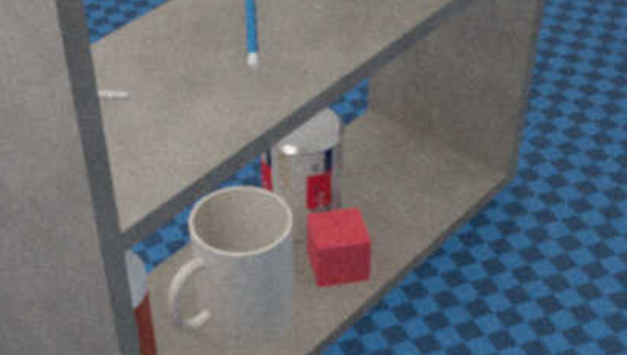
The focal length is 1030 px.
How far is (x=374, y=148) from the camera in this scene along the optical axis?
1058mm

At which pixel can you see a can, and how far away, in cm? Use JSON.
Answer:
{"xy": [308, 169], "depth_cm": 89.1}

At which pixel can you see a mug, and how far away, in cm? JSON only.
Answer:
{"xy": [239, 282], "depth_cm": 80.1}

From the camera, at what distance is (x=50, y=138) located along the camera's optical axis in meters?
0.549

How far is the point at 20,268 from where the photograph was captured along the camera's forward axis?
67.6cm

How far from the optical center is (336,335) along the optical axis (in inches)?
34.46

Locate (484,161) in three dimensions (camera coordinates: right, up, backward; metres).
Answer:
(0.167, 0.015, -1.037)

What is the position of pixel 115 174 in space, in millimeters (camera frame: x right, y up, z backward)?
(-122, 2, -628)

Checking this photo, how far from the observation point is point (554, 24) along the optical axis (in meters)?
1.267

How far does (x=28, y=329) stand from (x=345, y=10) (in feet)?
1.086

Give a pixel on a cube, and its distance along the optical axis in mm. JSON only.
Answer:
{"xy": [339, 247], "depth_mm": 879}

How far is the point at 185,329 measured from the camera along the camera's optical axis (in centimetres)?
82.2

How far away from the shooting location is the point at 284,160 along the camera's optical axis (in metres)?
0.887

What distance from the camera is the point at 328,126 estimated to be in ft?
2.963
